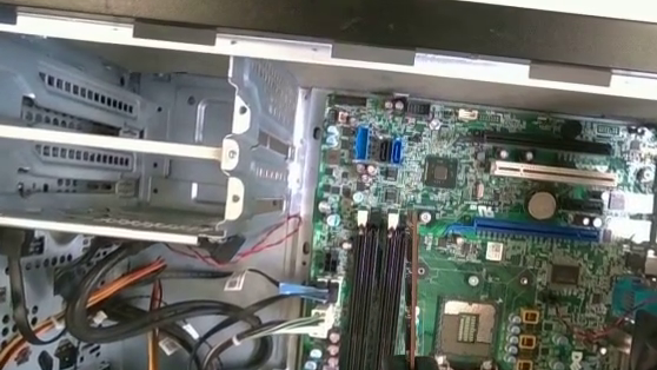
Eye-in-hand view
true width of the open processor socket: 4.0 centimeters
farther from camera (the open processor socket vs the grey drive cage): the open processor socket
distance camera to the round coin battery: 33.1 centimeters
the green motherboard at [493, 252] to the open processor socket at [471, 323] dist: 5.5 centimeters
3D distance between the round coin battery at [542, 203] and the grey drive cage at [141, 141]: 25.7 centimeters
